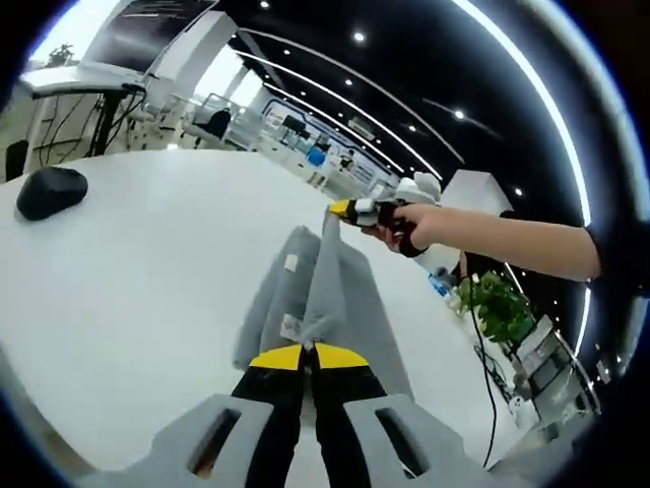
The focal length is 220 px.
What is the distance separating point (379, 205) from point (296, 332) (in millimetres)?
230

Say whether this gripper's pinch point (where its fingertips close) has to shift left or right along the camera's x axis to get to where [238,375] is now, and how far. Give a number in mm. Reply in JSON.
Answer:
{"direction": "left", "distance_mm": 55}

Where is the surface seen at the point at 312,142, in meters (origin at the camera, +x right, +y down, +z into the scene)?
(-0.126, -2.937, 5.551)

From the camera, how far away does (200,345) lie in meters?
0.130

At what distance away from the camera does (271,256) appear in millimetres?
300

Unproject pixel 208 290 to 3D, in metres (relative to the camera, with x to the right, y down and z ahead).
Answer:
(-0.099, 0.039, 0.178)

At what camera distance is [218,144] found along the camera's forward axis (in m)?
2.102

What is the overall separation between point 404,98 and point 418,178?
3.934 m

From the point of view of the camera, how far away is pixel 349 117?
5.160 meters

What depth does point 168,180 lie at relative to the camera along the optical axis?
0.899ft

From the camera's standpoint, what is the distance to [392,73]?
251.8cm

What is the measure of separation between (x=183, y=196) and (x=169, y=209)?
0.173ft

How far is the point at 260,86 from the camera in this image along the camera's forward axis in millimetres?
5072

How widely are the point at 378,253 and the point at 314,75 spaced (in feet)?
17.522

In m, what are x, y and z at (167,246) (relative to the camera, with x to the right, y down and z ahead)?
(-0.151, -0.001, 0.180)

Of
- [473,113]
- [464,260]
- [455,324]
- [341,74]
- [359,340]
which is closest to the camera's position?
[359,340]

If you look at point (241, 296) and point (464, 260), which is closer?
point (241, 296)

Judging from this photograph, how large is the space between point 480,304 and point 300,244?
0.805 metres

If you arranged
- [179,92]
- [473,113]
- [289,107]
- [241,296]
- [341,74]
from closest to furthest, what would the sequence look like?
1. [241,296]
2. [473,113]
3. [179,92]
4. [341,74]
5. [289,107]

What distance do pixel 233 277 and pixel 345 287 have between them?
0.204m

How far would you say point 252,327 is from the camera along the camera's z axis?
0.173 meters

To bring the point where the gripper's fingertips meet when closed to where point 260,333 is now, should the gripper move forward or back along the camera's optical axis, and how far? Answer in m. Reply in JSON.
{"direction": "forward", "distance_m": 0.049}

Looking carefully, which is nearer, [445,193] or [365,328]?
[365,328]

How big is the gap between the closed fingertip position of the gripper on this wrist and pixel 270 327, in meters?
0.074

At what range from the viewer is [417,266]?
3.870ft

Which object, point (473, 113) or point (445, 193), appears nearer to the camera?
point (473, 113)

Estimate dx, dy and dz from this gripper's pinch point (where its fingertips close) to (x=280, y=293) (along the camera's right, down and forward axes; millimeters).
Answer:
(-38, 0, 111)
